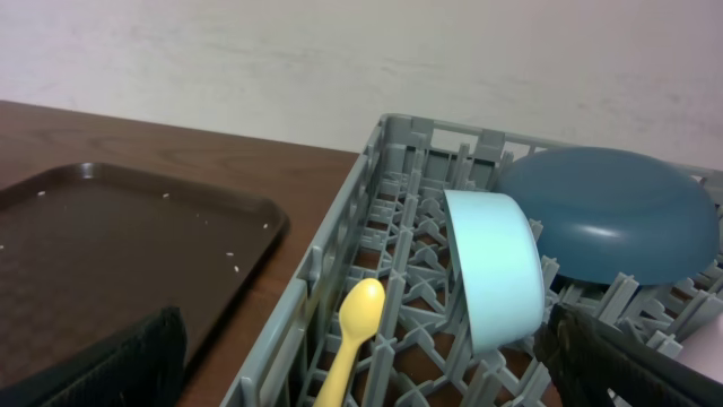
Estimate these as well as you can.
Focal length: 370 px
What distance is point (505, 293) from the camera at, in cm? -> Close to 21.5 cm.
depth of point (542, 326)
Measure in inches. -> Around 9.7 in.
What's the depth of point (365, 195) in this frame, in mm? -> It's about 379 mm away.
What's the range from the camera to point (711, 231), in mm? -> 298 mm, roughly.
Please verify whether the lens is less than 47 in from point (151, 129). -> Yes.
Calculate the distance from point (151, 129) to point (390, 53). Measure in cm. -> Around 40.9 cm.
